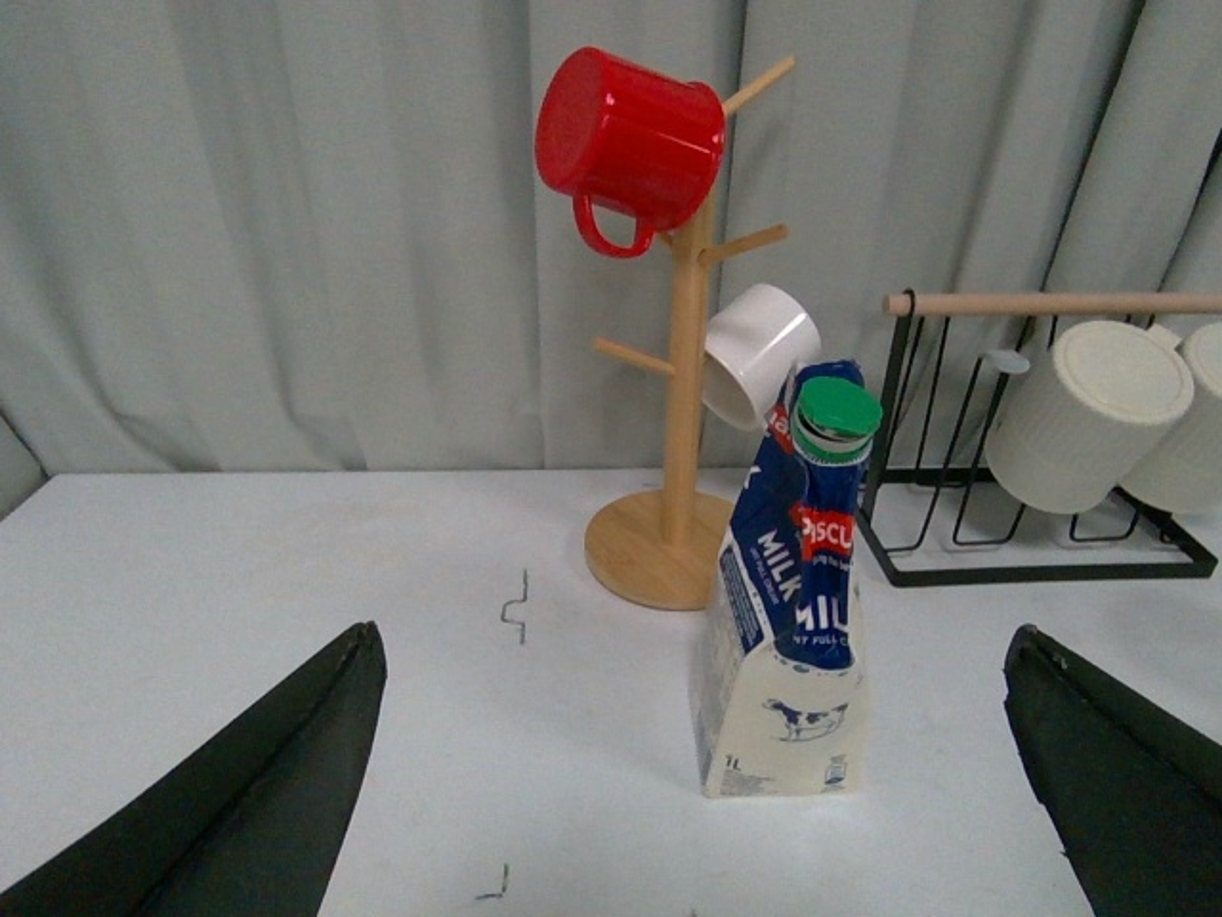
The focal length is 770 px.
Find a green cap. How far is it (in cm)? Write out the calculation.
Position in the image: (837, 415)
Edges: (814, 458), (851, 383)
Span in the image = sqrt((851 - 814)^2 + (458 - 383)^2) = 84 px
True span ≈ 3.0 cm
Distance from the camera = focal length * true span / span in the image = 770 * 3.0 / 84 = 27.5 cm
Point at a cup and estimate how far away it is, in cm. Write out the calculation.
Position in the image: (631, 138)
Edges: (593, 246), (651, 70)
Span in the image = sqrt((651 - 593)^2 + (246 - 70)^2) = 185 px
True span ≈ 8.2 cm
Distance from the camera = focal length * true span / span in the image = 770 * 8.2 / 185 = 34.1 cm
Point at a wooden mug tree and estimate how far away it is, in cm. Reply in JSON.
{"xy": [655, 539], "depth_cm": 51.4}
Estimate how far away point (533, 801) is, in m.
0.362
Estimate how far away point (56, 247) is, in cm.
48.9
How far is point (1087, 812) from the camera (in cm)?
8.5
